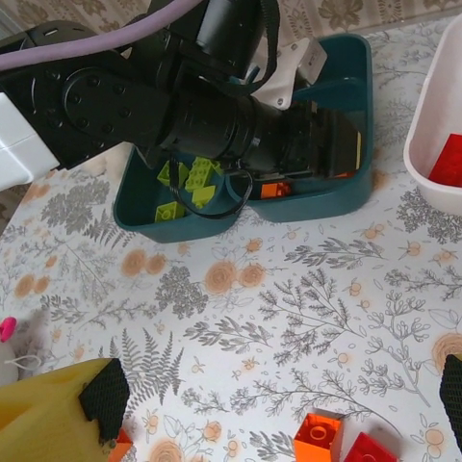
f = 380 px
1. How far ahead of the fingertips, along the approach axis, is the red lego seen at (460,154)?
Approximately 29.5 centimeters.
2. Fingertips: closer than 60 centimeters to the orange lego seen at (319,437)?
Yes.
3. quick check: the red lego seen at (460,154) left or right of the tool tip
Right.
